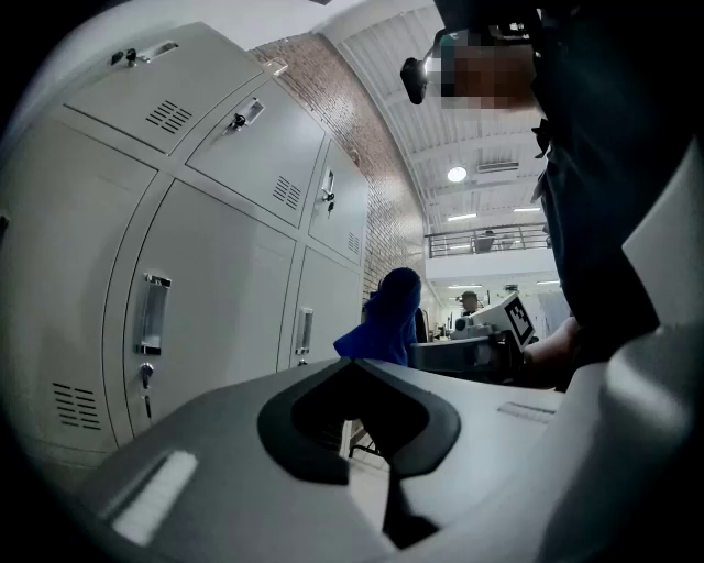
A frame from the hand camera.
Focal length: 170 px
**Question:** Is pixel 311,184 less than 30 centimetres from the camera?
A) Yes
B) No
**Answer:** B) No

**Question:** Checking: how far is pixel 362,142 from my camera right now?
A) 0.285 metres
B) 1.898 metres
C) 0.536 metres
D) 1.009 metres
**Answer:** B) 1.898 metres

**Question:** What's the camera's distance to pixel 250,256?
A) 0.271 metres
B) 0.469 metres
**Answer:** A) 0.271 metres

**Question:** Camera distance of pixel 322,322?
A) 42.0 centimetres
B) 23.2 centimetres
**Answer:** A) 42.0 centimetres

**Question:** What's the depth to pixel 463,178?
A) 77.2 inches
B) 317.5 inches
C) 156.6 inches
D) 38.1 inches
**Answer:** C) 156.6 inches

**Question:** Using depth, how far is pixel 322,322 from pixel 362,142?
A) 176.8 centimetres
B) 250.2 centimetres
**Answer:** B) 250.2 centimetres

